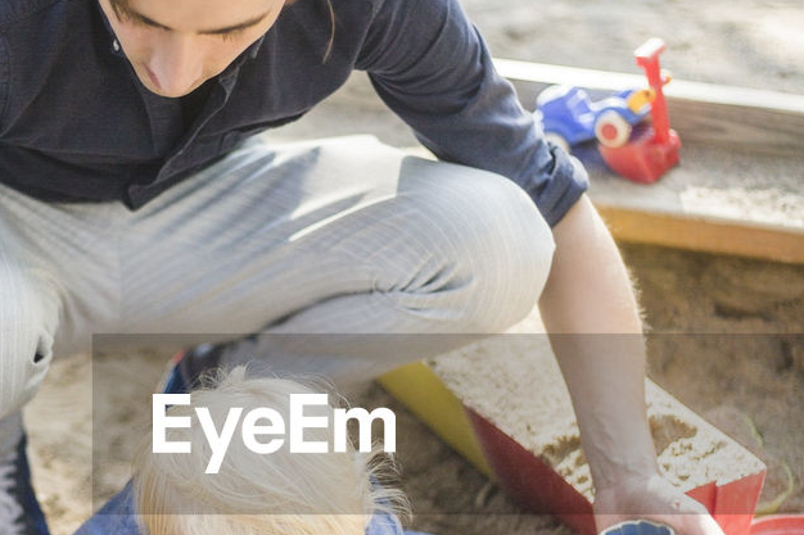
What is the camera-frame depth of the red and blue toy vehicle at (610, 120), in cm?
249.8
